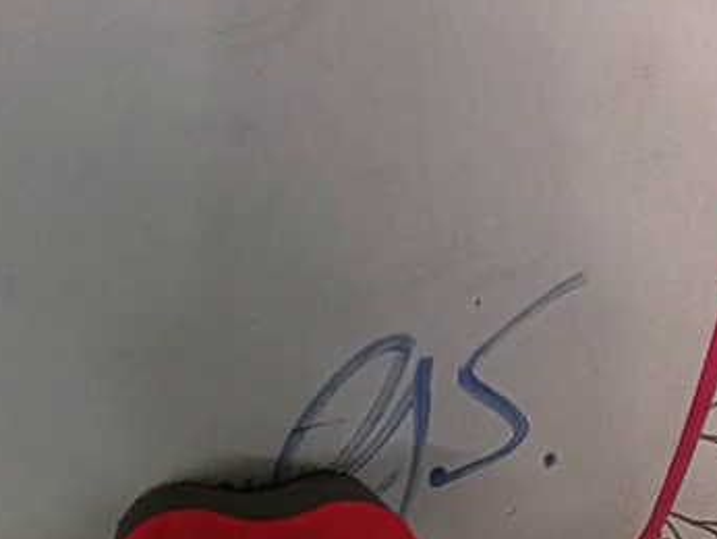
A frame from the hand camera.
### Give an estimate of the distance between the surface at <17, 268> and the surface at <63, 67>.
0.02 m.

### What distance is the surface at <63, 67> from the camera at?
0.06 m.

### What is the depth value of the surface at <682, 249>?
0.11 m.

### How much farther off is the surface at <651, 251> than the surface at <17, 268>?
0.04 m.

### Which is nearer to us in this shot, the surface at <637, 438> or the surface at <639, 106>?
The surface at <639, 106>.

